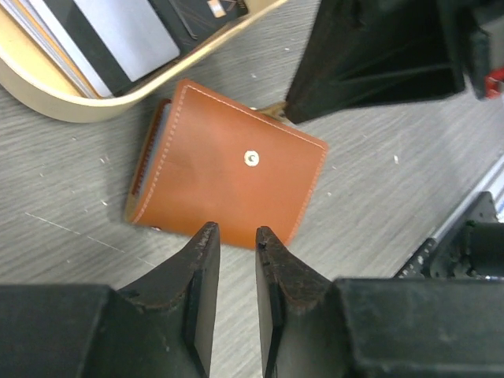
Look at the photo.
distance camera the black card
Roughly is fine. Reply in plain English.
The distance between the camera and the black card comes out to 8 inches.
Distance, please: fingertips to the card holder at pixel (228, 169). Roughly is fine. Reply in plain English.
Measured at the fingertips, my distance to the card holder at pixel (228, 169) is 2 inches.
To grab the black card, do I steer left or right? Reply in plain English.
To center on the black card, the arm must translate left.
